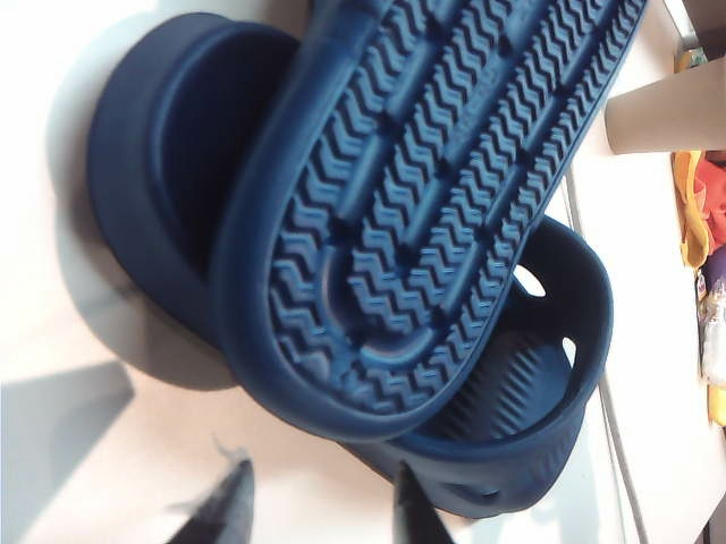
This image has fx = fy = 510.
Query: Depth reading at point column 562, row 320, in inches?
Result: 8.2 inches.
Query: What distance is point column 705, row 23 from the camera at, in inches?
Result: 26.8 inches.
Query: How far apart, point to point, are point column 226, row 472 and point column 271, row 34, in inches?
Result: 5.0 inches.
Query: How far is point column 315, row 507 from me, looking through this camera, in inches?
Result: 7.3 inches.
Query: What's the range from the camera to point column 271, row 34, in inches?
Result: 5.5 inches.
Query: Does the camera see point column 664, row 173 from a shorter distance than point column 226, row 472? (Y/N)
Result: N.
Query: How distant is point column 664, row 173 from point column 562, row 320, in inches?
Result: 20.1 inches.
Query: How far from the camera would you say point column 272, row 459 is, in inches?
Result: 6.7 inches.
